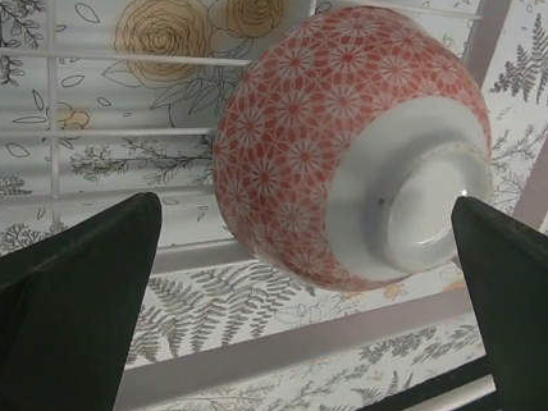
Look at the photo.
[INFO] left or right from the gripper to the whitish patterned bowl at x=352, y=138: right
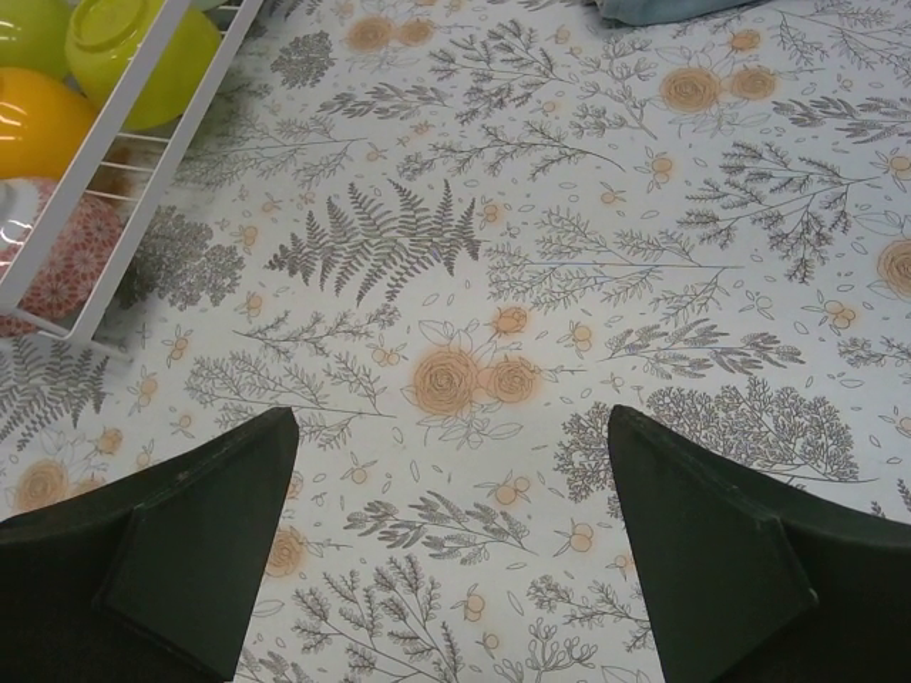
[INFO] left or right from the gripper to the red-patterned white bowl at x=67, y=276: left
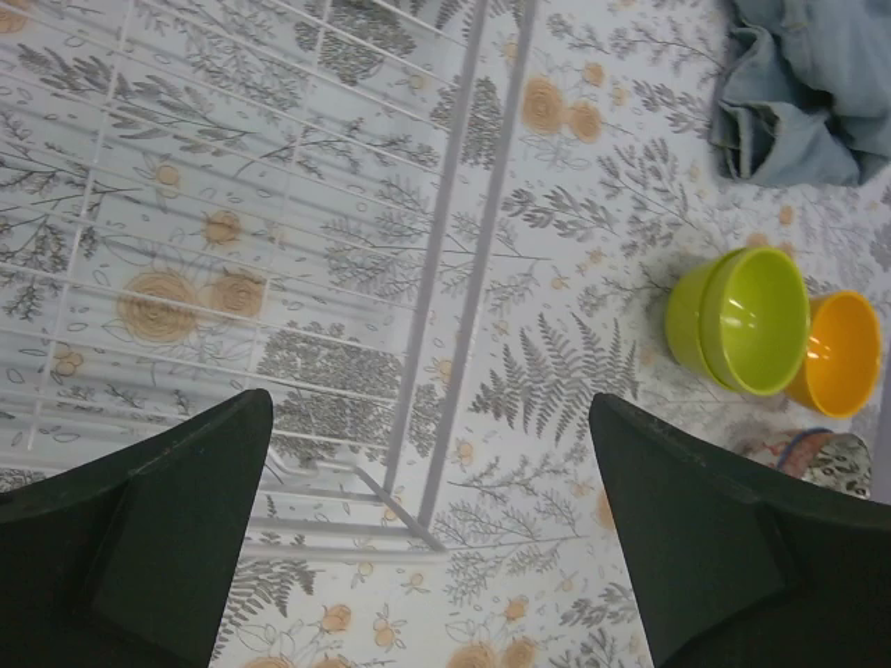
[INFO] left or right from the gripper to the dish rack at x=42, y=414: left
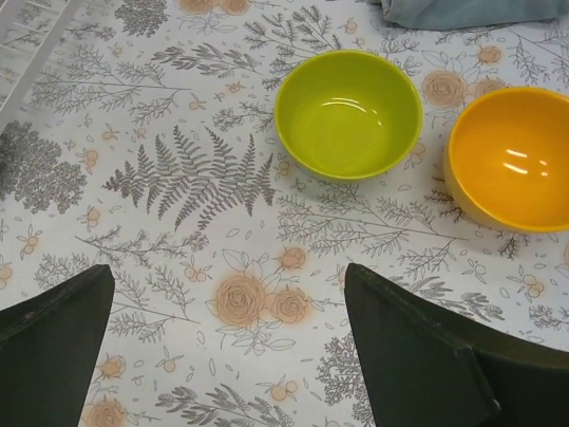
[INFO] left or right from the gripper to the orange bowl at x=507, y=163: right
